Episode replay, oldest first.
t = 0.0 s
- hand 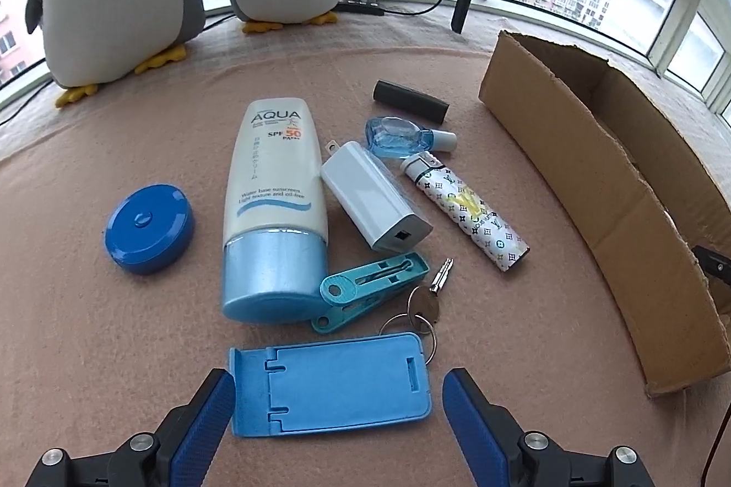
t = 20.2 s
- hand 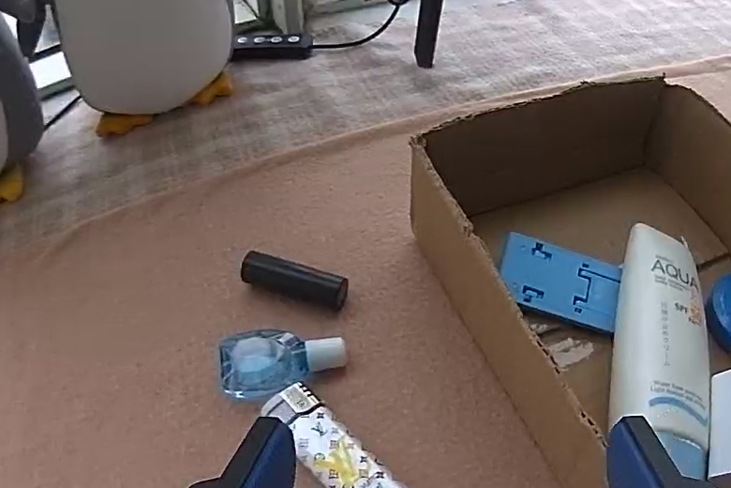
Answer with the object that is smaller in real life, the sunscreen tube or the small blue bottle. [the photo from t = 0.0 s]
small blue bottle

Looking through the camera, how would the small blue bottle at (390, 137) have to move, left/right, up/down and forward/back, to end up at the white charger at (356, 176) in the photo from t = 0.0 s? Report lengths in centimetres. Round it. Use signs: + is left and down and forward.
(2, 4, -4)

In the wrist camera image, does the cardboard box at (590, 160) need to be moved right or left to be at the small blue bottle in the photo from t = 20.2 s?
left

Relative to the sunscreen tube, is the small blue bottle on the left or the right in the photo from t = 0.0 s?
right

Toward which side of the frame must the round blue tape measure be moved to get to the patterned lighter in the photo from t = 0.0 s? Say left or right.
right

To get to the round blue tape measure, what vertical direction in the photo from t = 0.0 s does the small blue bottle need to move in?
down

